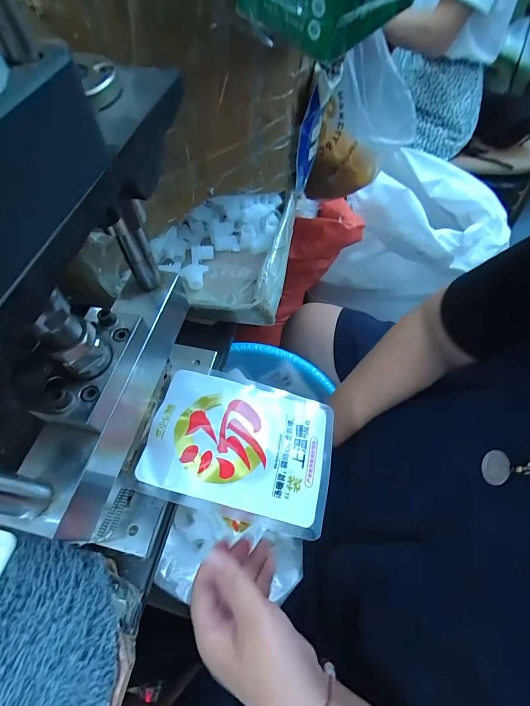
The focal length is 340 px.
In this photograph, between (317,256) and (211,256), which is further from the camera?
(317,256)

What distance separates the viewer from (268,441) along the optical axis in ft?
1.039

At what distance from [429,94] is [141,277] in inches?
35.01

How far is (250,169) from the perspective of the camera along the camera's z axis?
41.1 centimetres

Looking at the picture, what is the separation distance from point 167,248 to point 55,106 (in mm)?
344

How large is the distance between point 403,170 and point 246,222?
63.8 cm

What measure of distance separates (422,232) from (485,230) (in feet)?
0.534

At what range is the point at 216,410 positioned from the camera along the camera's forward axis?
1.056ft

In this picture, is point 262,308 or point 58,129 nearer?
point 58,129

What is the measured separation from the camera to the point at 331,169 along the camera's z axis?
22.45 inches

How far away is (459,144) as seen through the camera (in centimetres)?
92.5

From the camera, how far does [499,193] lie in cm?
94.0

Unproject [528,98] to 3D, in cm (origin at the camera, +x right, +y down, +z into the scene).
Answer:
(74.8, -72.4, 95.9)

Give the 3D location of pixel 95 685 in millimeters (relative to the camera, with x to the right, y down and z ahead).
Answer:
(-130, 255, 259)

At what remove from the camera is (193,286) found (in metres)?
0.434

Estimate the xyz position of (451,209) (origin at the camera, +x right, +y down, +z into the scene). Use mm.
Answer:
(512, -396, 928)

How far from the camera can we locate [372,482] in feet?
1.386

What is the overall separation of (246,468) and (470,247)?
864 mm

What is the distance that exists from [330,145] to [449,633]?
2.108 feet

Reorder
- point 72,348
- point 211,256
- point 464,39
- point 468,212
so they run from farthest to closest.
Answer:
point 468,212, point 464,39, point 211,256, point 72,348

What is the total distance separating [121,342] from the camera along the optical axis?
22.9cm

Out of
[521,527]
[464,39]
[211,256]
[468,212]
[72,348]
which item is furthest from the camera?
[468,212]

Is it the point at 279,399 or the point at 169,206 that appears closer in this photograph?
the point at 279,399
